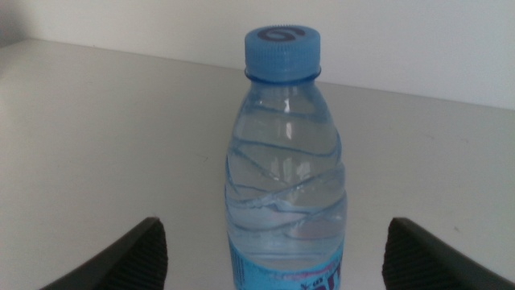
1. Tell me the along-axis distance from the gripper's tips to the bottle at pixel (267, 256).
4.4 centimetres
2. lateral/vertical alignment correction for the bottle
Left: 0.2 centimetres, down: 3.9 centimetres
